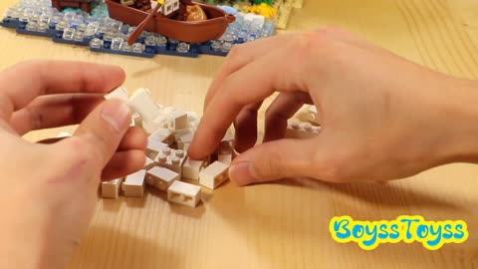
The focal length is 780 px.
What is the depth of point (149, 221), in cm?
34.1
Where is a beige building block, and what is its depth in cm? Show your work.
Position in the image: (184, 193)
Endpoints: (167, 190), (200, 197)
Span in pixels = sqrt((200 - 167)^2 + (197 - 190)^2) = 34 px
True span: about 1.5 cm
Depth = focal length * true span / span in pixels = 780 * 1.5 / 34 = 34.4 cm
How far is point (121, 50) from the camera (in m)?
0.443
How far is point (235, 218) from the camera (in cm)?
34.6
